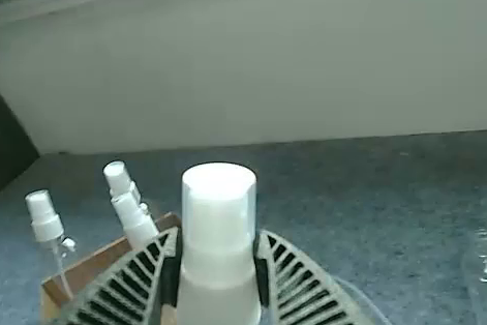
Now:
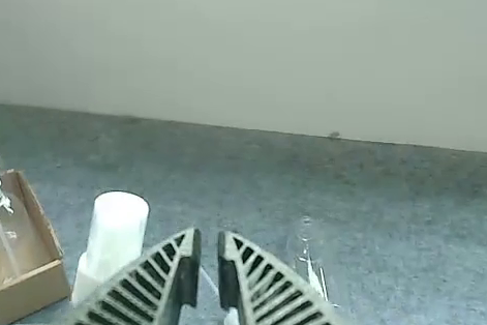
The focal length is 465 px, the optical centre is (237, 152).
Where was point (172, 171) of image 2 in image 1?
[318, 193]
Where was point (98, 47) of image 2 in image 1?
[229, 81]
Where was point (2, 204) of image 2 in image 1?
hidden
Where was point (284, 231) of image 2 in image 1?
[456, 247]
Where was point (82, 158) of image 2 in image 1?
hidden
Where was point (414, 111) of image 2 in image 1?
out of view
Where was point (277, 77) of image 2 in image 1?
[418, 73]
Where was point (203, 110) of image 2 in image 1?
[341, 123]
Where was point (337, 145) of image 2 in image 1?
out of view
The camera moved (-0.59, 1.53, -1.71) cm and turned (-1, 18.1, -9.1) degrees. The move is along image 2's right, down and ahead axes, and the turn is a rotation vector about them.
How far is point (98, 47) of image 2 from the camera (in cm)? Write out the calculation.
Match in image 1: (229, 81)
Lens distortion: small
Corrected for the turn = (229, 81) rotated by (1, -18.1, 9.1) degrees = (90, 56)
Shift in y = 56 - 47 = 9 px, too small to triangulate
Depth: about 57.7 cm
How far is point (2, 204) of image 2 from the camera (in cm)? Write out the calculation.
Match in image 1: hidden, so can't triangulate
Depth: about 34.3 cm
